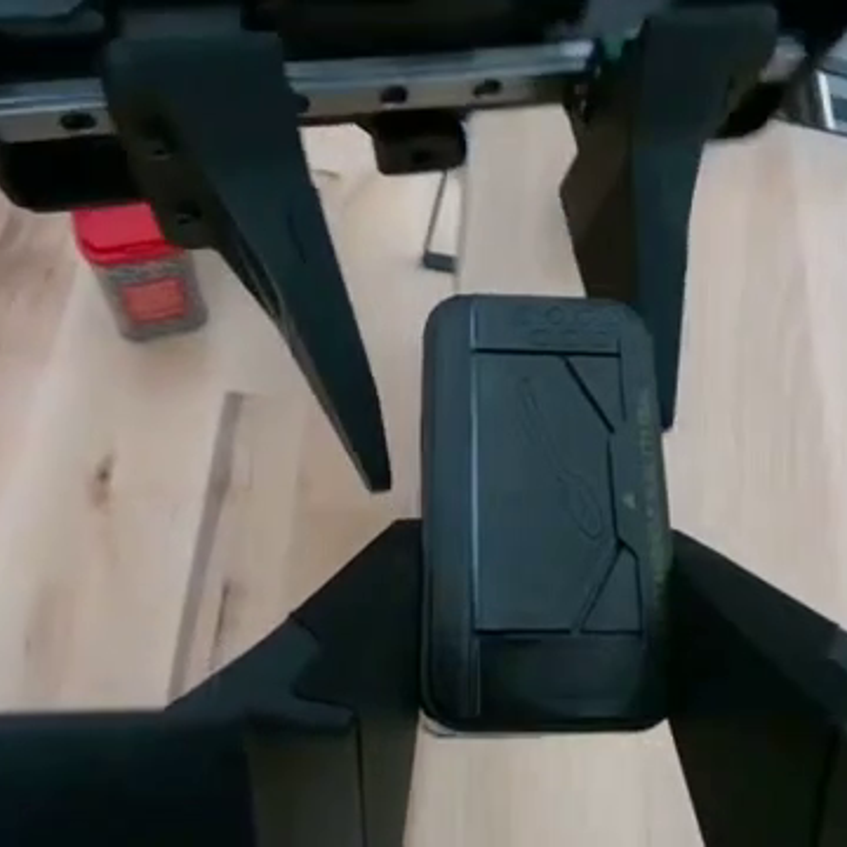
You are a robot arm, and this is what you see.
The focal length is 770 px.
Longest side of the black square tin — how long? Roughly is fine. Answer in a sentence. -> It measures roughly 0.05 m.
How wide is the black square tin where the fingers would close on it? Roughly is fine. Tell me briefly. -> roughly 0.03 m
